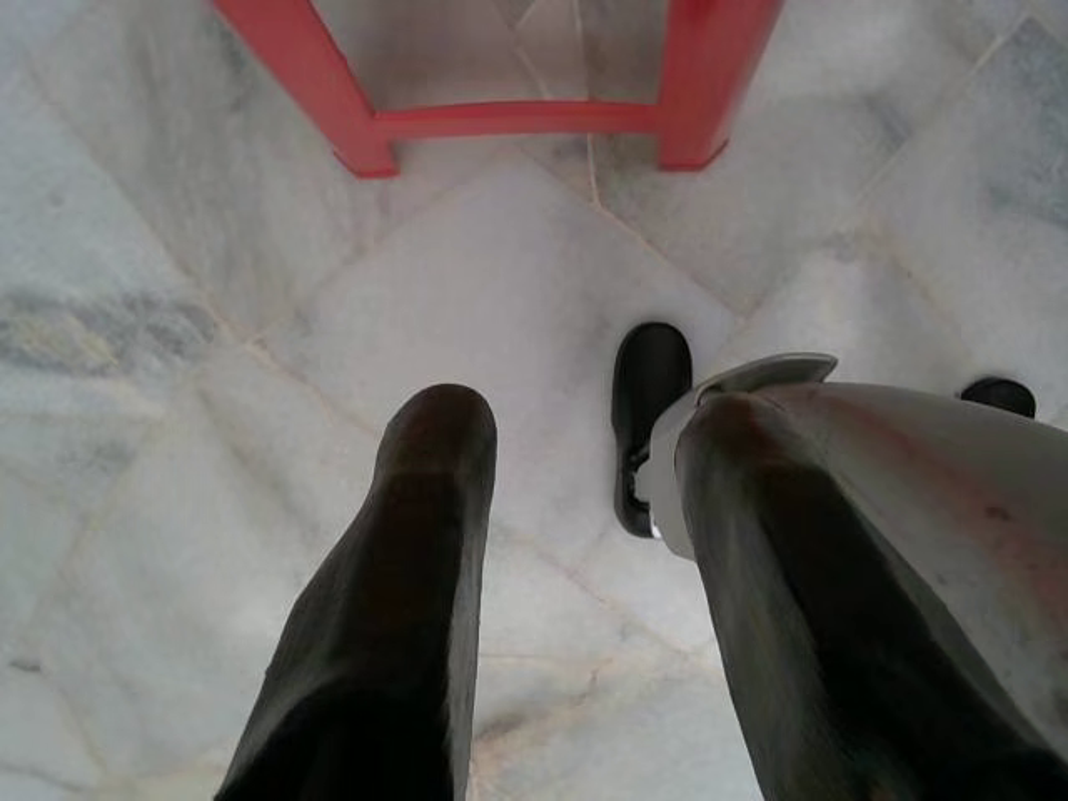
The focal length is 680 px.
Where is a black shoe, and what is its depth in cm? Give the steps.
Pixel: (654, 367)
Edge pixels: (640, 536), (657, 325)
Apparent size = √((657 − 640)² + (536 − 325)²) = 212 px
Actual size ≈ 19.9 cm
Depth = focal length × actual size / apparent size = 680 × 19.9 / 212 = 63.8 cm
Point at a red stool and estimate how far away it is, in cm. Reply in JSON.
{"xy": [718, 37], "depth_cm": 34.7}
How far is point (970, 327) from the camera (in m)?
0.62
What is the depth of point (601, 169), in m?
0.61
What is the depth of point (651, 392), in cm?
61.6
